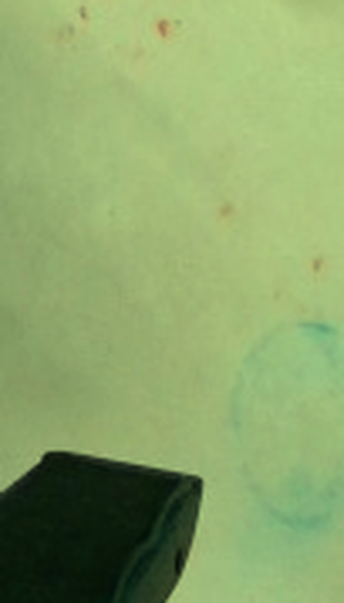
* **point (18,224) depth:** 14.5 centimeters
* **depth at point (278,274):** 18.0 centimeters
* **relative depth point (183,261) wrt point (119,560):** 7.2 centimeters
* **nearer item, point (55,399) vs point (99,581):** Point (99,581)
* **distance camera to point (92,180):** 15.5 centimeters
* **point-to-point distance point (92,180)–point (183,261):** 2.8 centimeters
